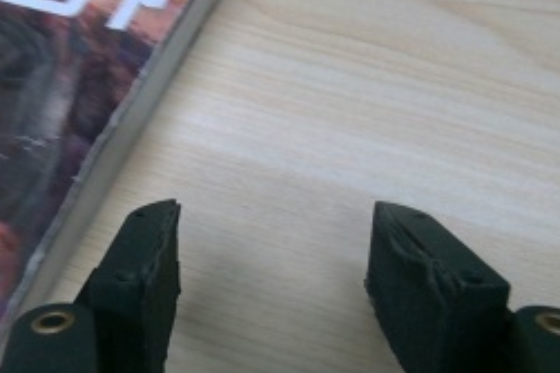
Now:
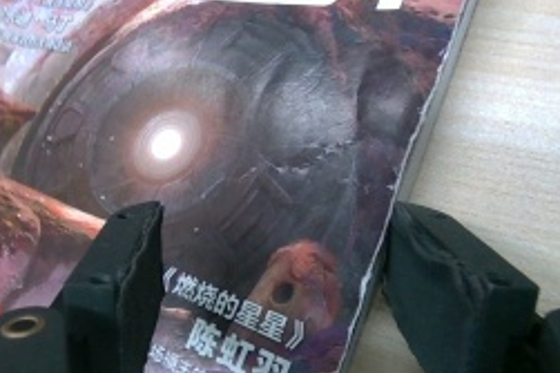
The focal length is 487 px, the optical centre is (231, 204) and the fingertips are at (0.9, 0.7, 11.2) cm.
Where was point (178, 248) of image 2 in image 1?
out of view
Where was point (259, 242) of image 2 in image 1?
out of view
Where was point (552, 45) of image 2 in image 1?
[240, 70]
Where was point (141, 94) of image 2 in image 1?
out of view
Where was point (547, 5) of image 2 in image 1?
[243, 39]
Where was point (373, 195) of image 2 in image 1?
[61, 184]
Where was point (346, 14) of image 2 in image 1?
[82, 27]
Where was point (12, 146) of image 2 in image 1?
out of view
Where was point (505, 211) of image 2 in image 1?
[183, 197]
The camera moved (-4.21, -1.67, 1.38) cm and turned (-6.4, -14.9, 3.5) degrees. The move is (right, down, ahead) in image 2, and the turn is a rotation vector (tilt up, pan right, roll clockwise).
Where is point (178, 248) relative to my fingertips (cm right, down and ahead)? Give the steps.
In image 1: out of view, so can't triangulate
Estimated depth ≈ 12.5 cm
Right of the camera = (x - centre x) * depth / focal length = (178 - 231) * 12.5 / 487 = -1.4 cm
Down from the camera = (y - centre y) * depth / focal length = (248 - 204) * 12.5 / 487 = 1.1 cm
From the fingertips = (right, down, depth) - fingertips = (-1.4, 1.1, 12.5) - (0.9, 0.7, 11.2) = (-2.3, 0.4, 1.3) cm
Between the fingers? maybe
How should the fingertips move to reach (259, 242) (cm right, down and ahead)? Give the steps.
In image 1: out of view, so can't triangulate
Estimated depth ≈ 11.7 cm
Right of the camera = (x - centre x) * depth / focal length = (259 - 231) * 11.7 / 487 = 0.7 cm
Down from the camera = (y - centre y) * depth / focal length = (242 - 204) * 11.7 / 487 = 0.9 cm
From the fingertips = (right, down, depth) - fingertips = (0.7, 0.9, 11.7) - (0.9, 0.7, 11.2) = (-0.2, 0.2, 0.5) cm
Between the fingers? yes
